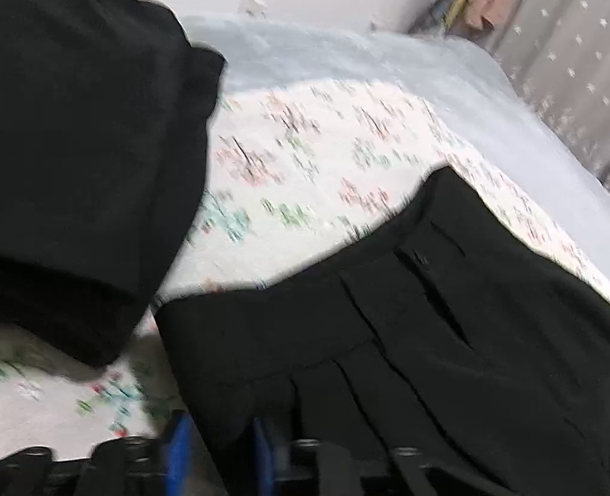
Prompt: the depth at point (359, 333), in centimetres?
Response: 22.1

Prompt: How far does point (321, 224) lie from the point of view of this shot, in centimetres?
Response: 30.3

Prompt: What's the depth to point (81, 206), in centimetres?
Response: 14.6

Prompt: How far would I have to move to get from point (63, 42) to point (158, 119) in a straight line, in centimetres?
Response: 7.8

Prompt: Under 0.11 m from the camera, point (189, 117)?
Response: no

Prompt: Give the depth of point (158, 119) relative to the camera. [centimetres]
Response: 20.6

